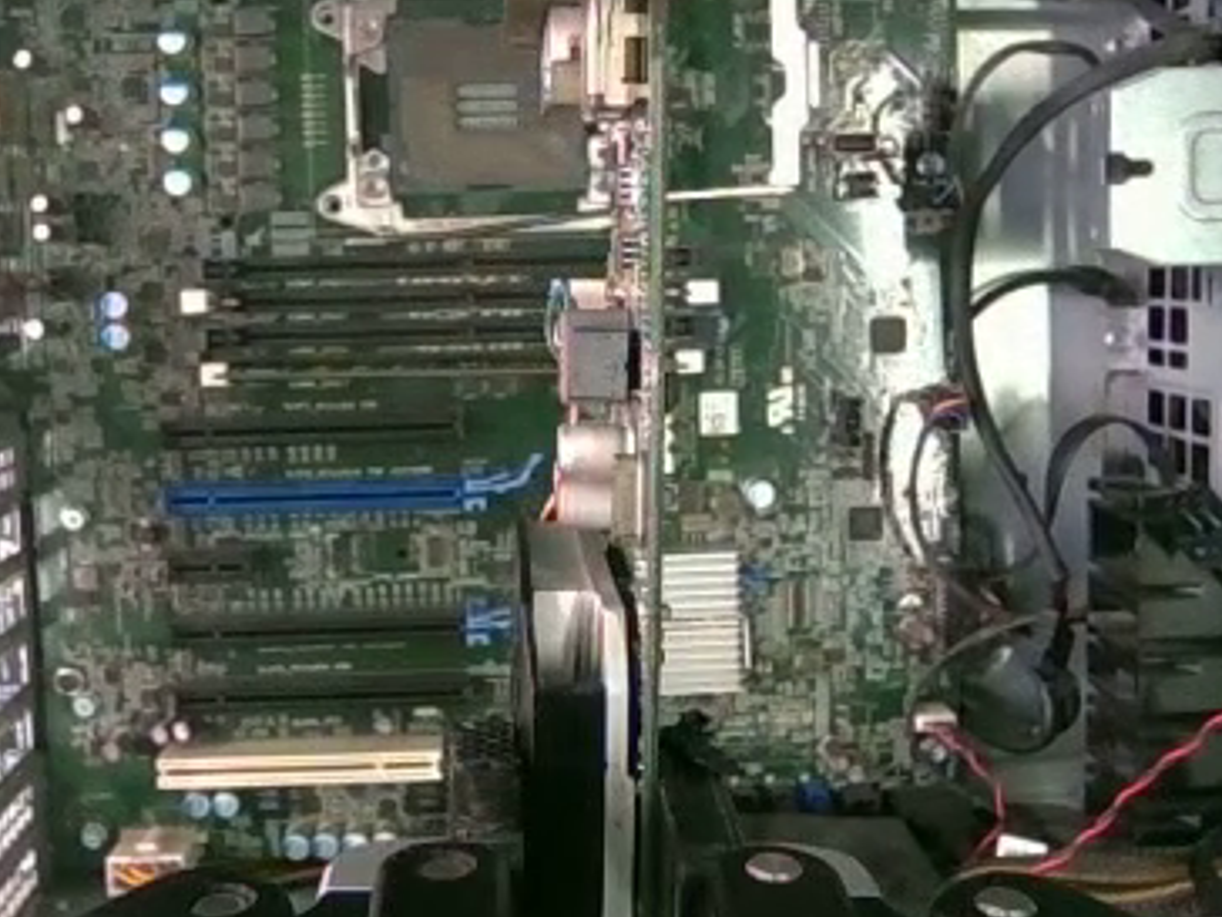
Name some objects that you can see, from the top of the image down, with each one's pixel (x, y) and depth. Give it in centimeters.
1. black cable: [1186, 48], 33.8 cm
2. black cable: [1099, 283], 41.5 cm

